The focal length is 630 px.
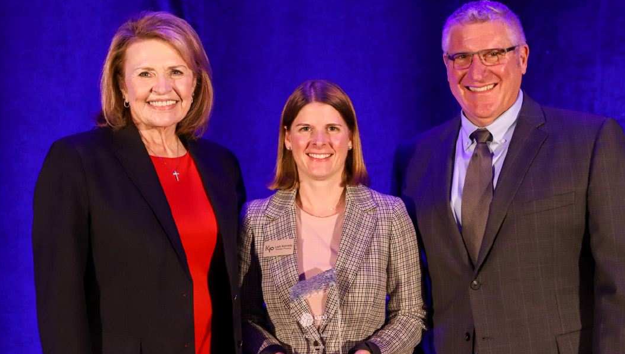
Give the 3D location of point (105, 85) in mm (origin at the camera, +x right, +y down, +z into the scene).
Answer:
(-795, -353, 2428)

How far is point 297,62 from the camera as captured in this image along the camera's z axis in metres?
3.83

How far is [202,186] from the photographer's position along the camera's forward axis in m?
2.61

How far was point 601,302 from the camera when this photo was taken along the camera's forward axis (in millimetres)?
2368

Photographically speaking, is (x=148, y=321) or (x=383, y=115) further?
(x=383, y=115)

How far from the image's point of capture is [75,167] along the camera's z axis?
2165 millimetres

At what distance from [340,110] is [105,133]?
94 cm

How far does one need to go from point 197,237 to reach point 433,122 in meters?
1.95

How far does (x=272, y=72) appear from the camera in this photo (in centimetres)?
384

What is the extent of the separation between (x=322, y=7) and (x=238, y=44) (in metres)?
0.56

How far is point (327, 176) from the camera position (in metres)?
2.63

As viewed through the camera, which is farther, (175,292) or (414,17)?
(414,17)

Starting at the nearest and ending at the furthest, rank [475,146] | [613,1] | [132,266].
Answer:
[132,266] < [475,146] < [613,1]

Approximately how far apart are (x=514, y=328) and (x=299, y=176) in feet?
3.51

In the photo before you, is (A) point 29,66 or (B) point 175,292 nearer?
(B) point 175,292

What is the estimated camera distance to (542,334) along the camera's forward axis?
2.44m

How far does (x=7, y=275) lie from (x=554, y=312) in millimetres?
3111

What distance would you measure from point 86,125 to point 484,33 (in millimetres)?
2474

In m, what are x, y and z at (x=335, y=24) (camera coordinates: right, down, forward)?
(0.14, -0.93, 3.83)

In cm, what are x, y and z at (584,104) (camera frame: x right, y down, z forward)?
(162, -43, 372)

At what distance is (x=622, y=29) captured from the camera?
12.1 feet

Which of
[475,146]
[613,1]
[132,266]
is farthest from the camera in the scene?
[613,1]

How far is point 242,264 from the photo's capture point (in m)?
2.67
